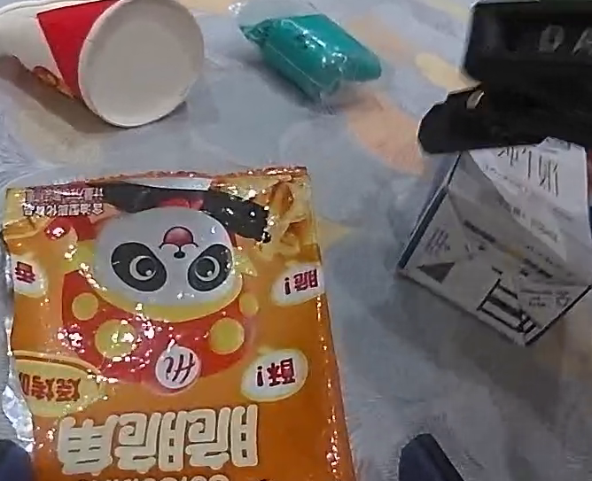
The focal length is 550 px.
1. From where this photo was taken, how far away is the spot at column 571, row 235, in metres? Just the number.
0.159
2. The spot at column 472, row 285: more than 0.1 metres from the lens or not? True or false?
True
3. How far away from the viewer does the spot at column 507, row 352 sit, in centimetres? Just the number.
16.9
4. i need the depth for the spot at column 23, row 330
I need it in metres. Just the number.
0.114
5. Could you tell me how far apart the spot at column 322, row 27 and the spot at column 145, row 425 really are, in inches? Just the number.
7.8
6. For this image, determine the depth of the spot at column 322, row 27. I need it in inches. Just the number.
9.5
